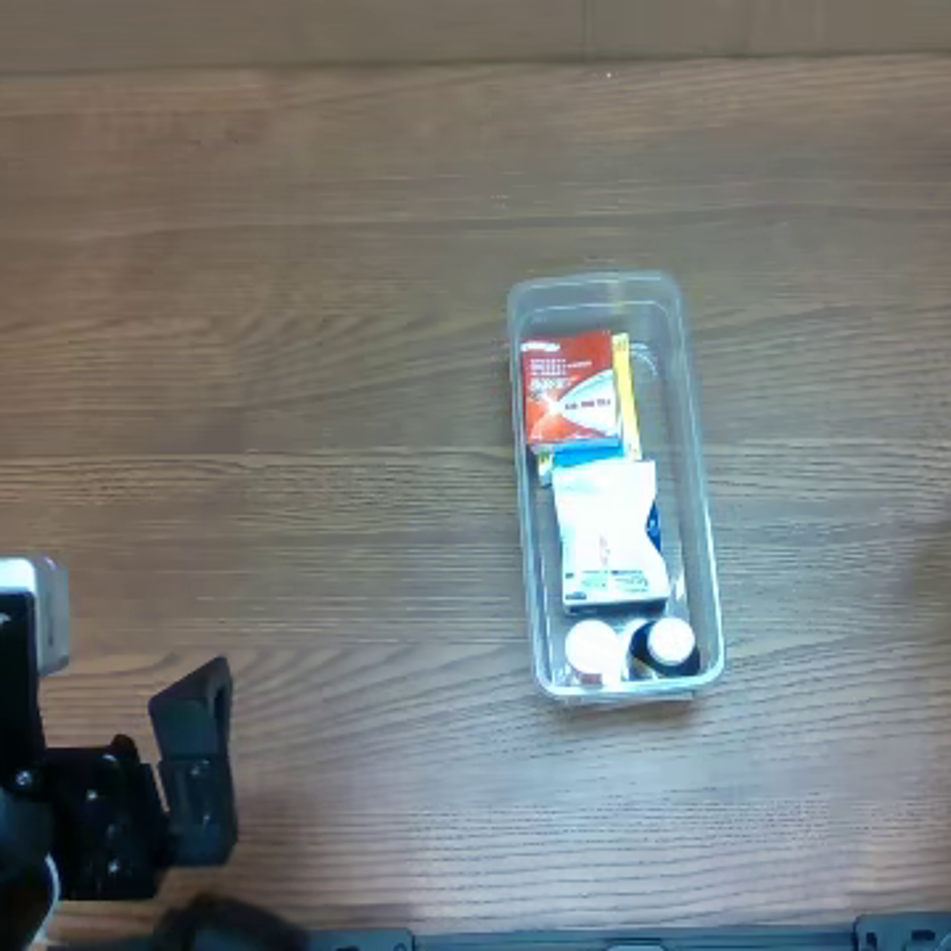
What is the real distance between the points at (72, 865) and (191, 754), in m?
0.052
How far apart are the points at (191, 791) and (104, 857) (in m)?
0.036
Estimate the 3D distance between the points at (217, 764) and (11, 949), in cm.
9.1
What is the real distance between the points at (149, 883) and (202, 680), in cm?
7.4
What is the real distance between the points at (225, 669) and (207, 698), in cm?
6.6
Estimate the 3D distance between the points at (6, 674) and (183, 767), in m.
0.121
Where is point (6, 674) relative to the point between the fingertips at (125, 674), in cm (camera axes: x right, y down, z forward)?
-4.6, -0.2, -1.1
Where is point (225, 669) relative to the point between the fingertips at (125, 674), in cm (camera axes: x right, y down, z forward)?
4.7, -0.5, -1.5
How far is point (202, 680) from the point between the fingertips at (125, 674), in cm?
7.7
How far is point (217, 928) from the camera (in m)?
0.684
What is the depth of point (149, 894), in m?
0.433
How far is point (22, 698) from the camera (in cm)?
51.6
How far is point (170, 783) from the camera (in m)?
0.439
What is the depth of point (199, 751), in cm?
43.8
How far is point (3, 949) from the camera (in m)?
0.368
